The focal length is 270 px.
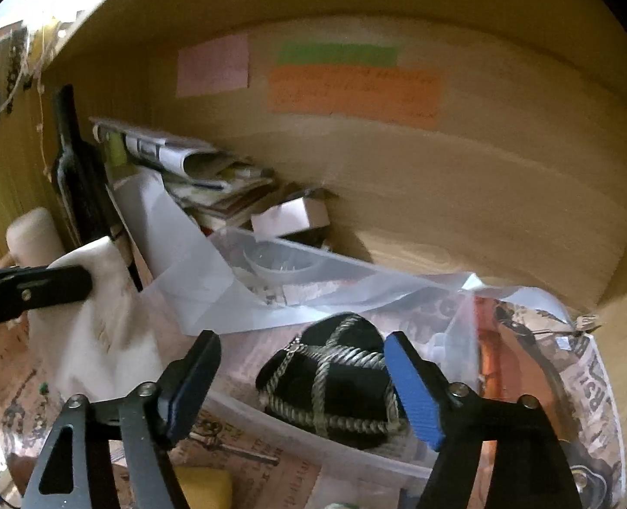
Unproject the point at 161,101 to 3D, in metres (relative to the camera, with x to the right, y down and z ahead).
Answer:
(-0.261, -0.273, 0.358)

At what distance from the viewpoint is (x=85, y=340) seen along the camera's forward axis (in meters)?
0.09

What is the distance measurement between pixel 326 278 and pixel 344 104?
0.654 ft

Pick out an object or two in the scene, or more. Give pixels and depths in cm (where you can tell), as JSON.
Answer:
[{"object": "pink note", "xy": [212, 65], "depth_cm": 29.7}, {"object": "cream mug", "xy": [31, 236]}, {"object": "orange note", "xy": [354, 92], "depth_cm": 25.8}, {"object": "green note", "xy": [338, 54], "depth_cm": 23.9}]

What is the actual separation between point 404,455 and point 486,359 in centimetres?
14.8

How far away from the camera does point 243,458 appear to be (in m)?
0.15

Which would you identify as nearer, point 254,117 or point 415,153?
point 415,153

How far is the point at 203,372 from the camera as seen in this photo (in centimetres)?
8.2

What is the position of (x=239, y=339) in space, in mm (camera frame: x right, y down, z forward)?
(-73, 84, 247)

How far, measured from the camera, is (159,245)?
26.9 centimetres

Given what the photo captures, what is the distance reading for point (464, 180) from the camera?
256mm

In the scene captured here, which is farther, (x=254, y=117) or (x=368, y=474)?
(x=254, y=117)

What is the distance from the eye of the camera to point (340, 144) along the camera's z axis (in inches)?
11.76

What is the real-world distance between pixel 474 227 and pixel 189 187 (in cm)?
33.2

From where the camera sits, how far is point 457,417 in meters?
0.06

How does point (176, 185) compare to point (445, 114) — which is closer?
point (445, 114)

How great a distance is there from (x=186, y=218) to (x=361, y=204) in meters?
0.21

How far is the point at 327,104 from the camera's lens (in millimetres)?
278
